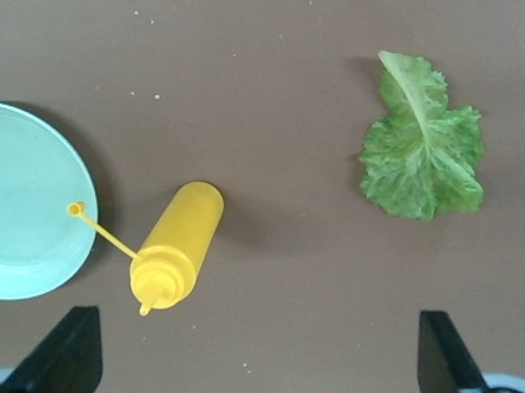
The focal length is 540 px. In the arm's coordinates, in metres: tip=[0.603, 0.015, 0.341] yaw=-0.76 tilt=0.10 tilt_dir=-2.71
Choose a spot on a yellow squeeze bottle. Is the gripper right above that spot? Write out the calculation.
Yellow squeeze bottle: pixel (164, 270)
Going straight down, the gripper lands at: (299, 111)
Error right in the image ≈ -0.091 m
Error up in the image ≈ -0.083 m
Image right, in the arm's axes = (cos(yaw), sin(yaw)) = (cos(-0.76), sin(-0.76)) = (0.725, -0.689)
Image up, in the arm's axes = (-sin(yaw), cos(yaw)) = (0.689, 0.725)
Move = error right × image right + error up × image up = -0.091 × (0.725, -0.689) + (-0.083) × (0.689, 0.725) = (-0.123, 0.003) m
Goal = tip + move = (0.603, 0.015) + (-0.123, 0.003) = (0.480, 0.018) m
Length of the move = √((-0.123)² + 0.003²) = 0.123 m
Lined up (within 0.02 m)? 0.123 ≥ 0.02, so no
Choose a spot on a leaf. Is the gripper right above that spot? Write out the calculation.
Leaf: pixel (423, 151)
Going straight down, the gripper lands at: (299, 111)
Error right in the image ≈ 0.111 m
Error up in the image ≈ -0.034 m
Image right, in the arm's axes = (cos(yaw), sin(yaw)) = (cos(-0.76), sin(-0.76)) = (0.725, -0.689)
Image up, in the arm's axes = (-sin(yaw), cos(yaw)) = (0.689, 0.725)
Move = error right × image right + error up × image up = 0.111 × (0.725, -0.689) + (-0.034) × (0.689, 0.725) = (0.057, -0.101) m
Goal = tip + move = (0.603, 0.015) + (0.057, -0.101) = (0.660, -0.086) m
Length of the move = √(0.057² + (-0.101)²) = 0.116 m
Lined up (within 0.02 m)? 0.116 ≥ 0.02, so no
